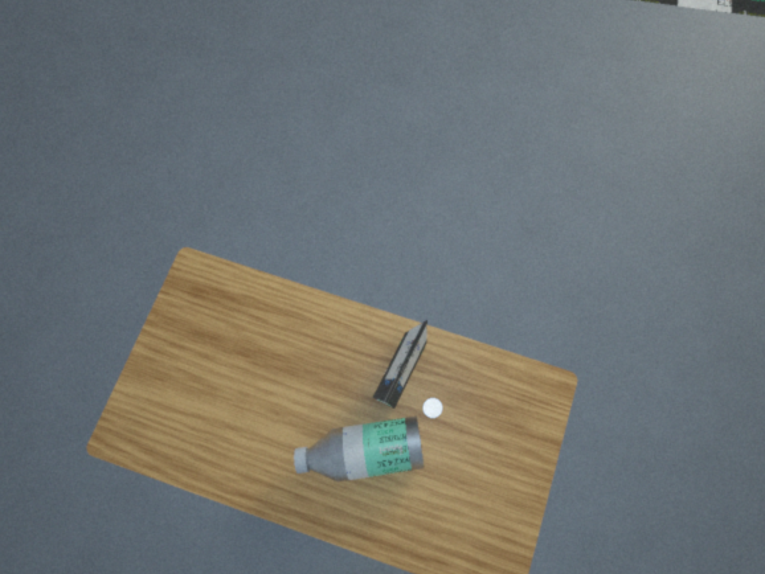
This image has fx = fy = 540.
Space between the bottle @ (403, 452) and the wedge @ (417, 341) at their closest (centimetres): 1.4
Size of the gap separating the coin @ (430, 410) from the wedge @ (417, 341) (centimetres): 3.2
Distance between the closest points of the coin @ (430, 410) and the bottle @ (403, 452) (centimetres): 1.7
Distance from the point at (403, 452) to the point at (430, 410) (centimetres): 8.5
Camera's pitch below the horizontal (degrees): 74
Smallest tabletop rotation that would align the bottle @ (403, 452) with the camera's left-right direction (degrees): 7
